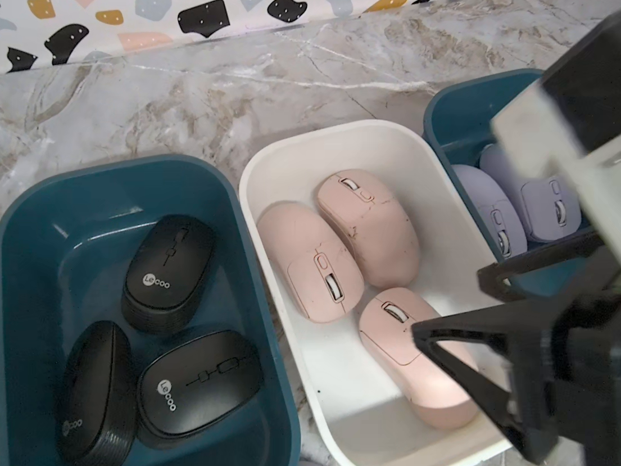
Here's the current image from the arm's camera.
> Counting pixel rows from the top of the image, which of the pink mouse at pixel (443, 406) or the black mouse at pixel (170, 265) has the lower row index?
the black mouse
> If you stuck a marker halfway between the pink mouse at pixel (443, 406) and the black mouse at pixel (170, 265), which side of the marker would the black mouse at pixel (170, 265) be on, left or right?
left
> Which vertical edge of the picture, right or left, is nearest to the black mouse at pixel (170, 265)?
left
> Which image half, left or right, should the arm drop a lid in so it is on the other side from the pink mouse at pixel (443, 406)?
left
